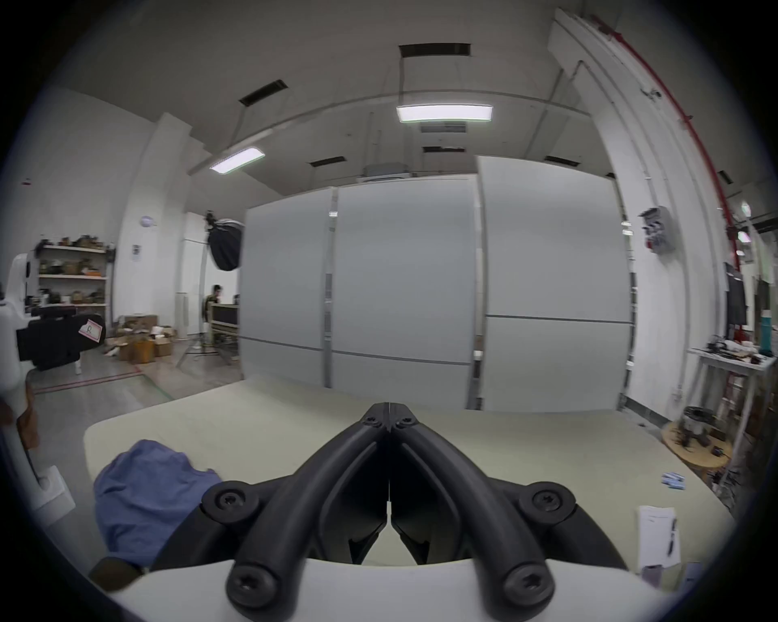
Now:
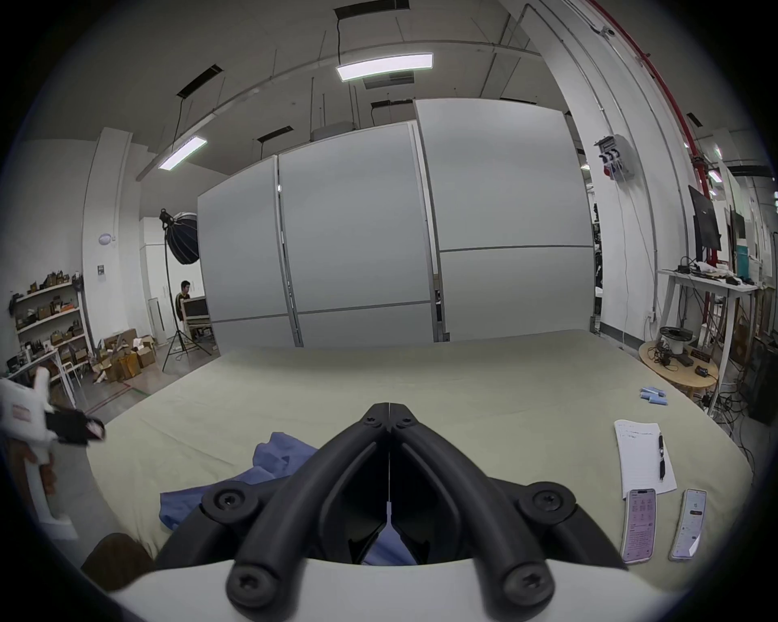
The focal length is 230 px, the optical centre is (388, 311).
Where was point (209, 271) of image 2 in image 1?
[247, 287]
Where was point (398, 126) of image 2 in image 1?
[457, 180]
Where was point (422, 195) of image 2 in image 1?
[476, 255]
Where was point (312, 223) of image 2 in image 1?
[362, 264]
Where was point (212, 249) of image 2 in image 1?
[255, 265]
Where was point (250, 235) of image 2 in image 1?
[296, 261]
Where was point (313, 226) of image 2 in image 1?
[362, 267]
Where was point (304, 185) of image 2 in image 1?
[360, 224]
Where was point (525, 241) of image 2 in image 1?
[569, 314]
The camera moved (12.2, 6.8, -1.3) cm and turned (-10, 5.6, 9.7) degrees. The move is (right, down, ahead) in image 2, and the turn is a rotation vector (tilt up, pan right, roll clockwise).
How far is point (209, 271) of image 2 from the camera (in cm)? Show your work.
In image 1: (247, 287)
Lens distortion: too large to triangulate
Estimated depth ≈ 162.1 cm
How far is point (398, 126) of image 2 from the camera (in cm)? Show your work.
In image 1: (457, 180)
Lens distortion: too large to triangulate
Estimated depth ≈ 120.7 cm
